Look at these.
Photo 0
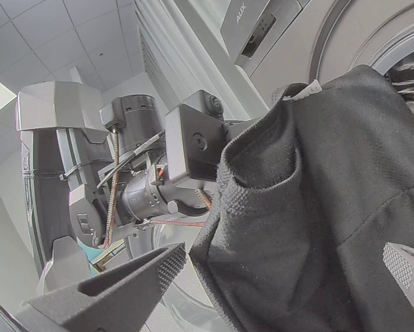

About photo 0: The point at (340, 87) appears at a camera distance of 0.112 m.
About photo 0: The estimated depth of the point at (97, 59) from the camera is 3.188 m.
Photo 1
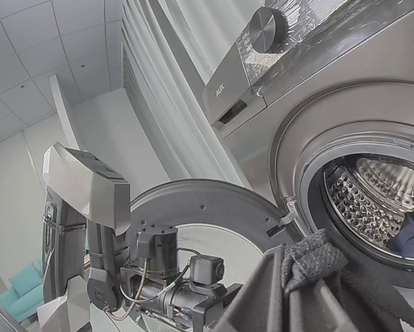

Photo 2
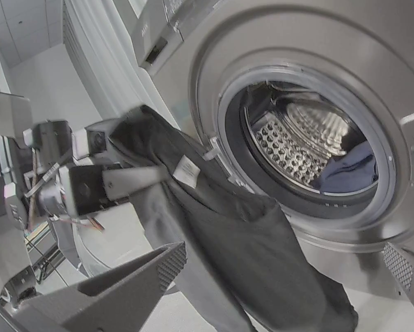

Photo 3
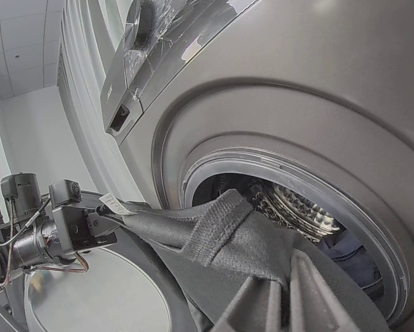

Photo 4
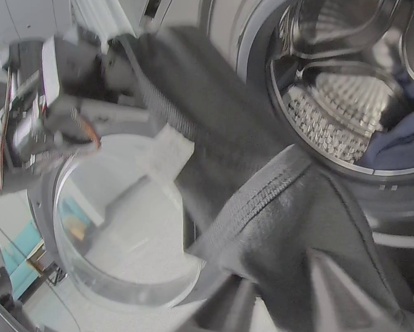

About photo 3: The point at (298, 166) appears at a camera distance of 0.159 m.
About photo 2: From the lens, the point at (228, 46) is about 0.274 m away.
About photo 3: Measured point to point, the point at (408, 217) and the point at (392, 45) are 0.121 m apart.
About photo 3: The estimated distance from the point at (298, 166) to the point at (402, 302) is 0.179 m.
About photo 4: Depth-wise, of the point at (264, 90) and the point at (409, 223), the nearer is the point at (409, 223).
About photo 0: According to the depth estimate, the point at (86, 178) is 0.222 m from the camera.
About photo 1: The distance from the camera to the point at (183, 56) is 1.586 m.
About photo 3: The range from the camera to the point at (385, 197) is 0.115 m.
